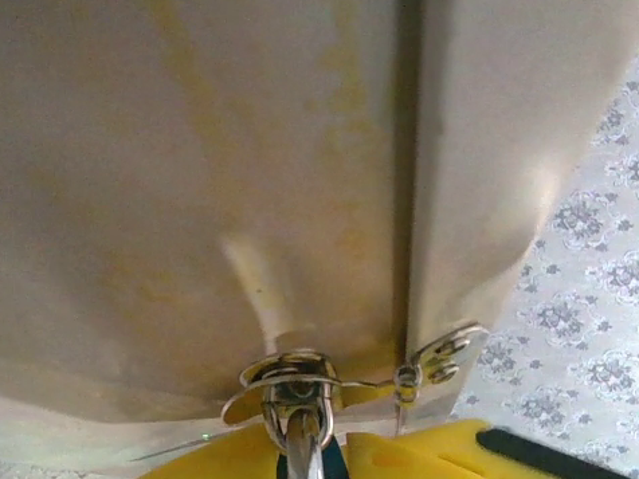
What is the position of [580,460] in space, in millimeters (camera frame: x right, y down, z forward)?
(53, 45, 105)

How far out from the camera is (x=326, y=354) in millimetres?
71

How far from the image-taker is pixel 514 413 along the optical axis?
2.086 feet

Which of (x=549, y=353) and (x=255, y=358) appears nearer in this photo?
(x=255, y=358)

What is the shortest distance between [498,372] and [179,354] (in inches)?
24.78

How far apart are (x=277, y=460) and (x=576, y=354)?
0.624m

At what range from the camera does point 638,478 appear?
0.613 metres

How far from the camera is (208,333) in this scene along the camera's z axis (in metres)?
0.064

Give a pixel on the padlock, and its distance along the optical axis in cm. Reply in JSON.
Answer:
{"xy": [304, 456], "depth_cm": 6.4}

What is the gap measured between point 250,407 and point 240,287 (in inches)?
1.13

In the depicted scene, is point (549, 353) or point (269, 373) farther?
point (549, 353)

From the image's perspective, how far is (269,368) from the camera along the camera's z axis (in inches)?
2.79

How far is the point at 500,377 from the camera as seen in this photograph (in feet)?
2.077

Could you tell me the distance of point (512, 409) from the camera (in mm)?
636

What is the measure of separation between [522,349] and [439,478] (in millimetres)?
604

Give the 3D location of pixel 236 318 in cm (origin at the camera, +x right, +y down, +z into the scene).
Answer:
(-1.0, 0.9, 6.2)

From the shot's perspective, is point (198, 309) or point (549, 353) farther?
point (549, 353)

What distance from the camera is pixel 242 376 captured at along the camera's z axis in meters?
0.072
